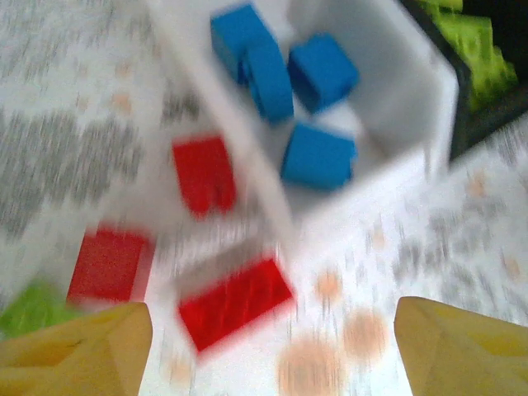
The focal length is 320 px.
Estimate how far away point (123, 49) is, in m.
0.24
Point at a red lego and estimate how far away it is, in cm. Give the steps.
Location: (204, 169)
Edges: (197, 139), (212, 208)
Apparent size = √((212 - 197)² + (208 - 139)²) = 71 px
Real size ≈ 4.2 cm
Depth = focal length × real size / apparent size = 320 × 4.2 / 71 = 18.9 cm
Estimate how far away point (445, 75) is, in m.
0.17
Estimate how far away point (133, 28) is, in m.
0.24
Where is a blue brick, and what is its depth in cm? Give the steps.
Location: (323, 76)
Edges: (304, 42), (337, 101)
Apparent size = √((337 - 304)² + (101 - 42)²) = 68 px
Real size ≈ 4.4 cm
Depth = focal length × real size / apparent size = 320 × 4.4 / 68 = 20.7 cm
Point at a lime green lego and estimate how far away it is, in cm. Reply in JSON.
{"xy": [39, 308], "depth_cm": 17.8}
